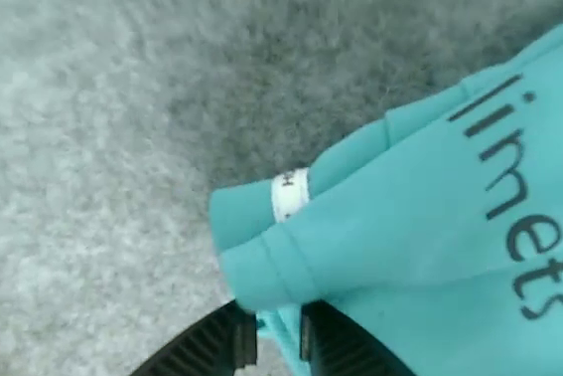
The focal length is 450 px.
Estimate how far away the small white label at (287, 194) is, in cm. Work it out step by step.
Physical span ≈ 1.0 cm
Edge pixels: (271, 195), (308, 194)
Apparent span = √((308 − 271)² + (195 − 194)²) = 37 px
Depth = focal length × physical span ÷ apparent span = 450 × 1.0 ÷ 37 = 12.2 cm
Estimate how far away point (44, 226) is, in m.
0.138
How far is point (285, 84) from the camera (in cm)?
12.4
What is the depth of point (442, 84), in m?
0.124
